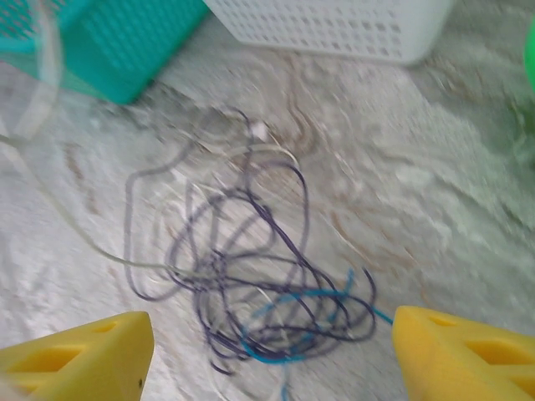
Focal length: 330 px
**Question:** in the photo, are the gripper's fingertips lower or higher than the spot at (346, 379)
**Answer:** higher

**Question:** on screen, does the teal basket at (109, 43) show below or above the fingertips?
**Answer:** above

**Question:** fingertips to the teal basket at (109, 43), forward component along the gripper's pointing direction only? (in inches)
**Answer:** 10.1 inches

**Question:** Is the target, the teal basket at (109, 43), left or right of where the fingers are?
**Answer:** left

